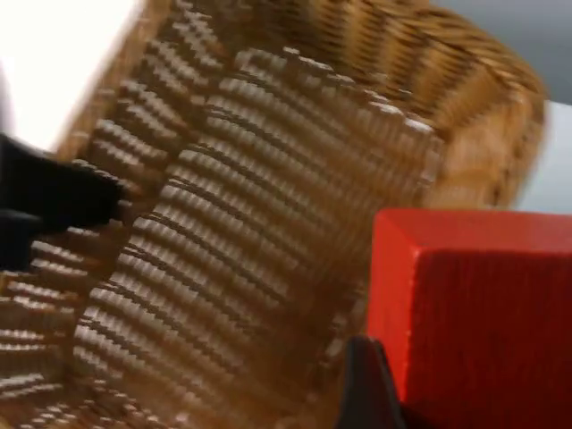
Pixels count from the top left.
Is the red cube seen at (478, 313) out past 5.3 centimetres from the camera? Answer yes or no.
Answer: yes
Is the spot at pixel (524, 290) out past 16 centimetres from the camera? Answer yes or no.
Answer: no
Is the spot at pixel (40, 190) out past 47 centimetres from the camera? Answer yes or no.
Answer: no
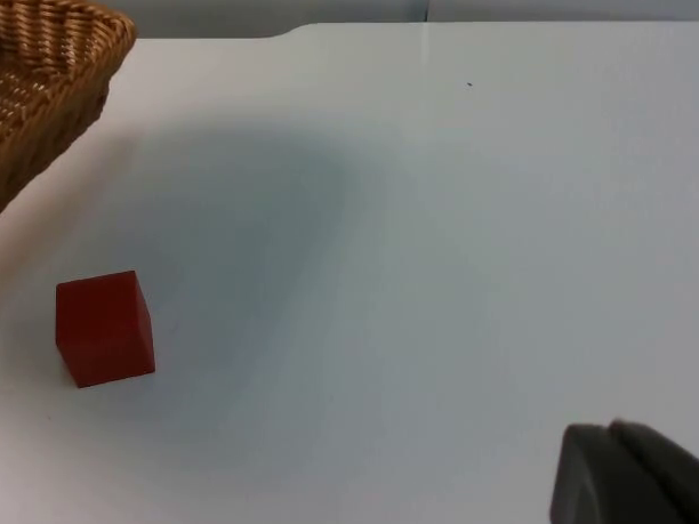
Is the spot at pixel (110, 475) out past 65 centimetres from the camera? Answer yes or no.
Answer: no
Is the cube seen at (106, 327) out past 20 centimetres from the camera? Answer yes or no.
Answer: yes
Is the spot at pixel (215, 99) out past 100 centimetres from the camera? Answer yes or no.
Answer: no
